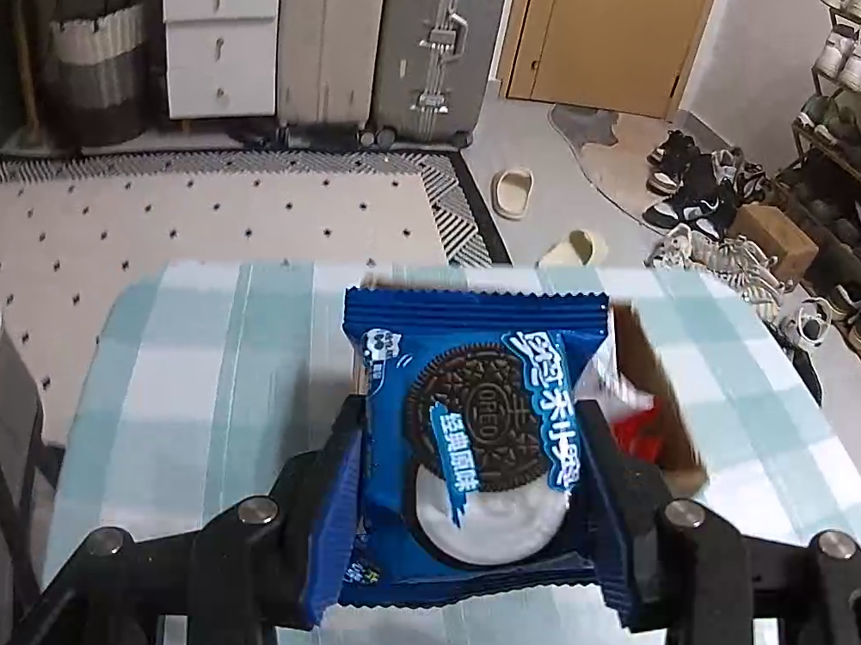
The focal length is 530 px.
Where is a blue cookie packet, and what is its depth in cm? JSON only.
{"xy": [470, 497], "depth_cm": 8.6}
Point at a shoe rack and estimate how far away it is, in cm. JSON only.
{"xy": [833, 152], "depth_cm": 134.7}
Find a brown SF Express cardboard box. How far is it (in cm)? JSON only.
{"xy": [637, 361], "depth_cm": 34.7}
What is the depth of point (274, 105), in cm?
148.6
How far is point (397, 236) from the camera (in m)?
1.317
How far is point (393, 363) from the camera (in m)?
0.103
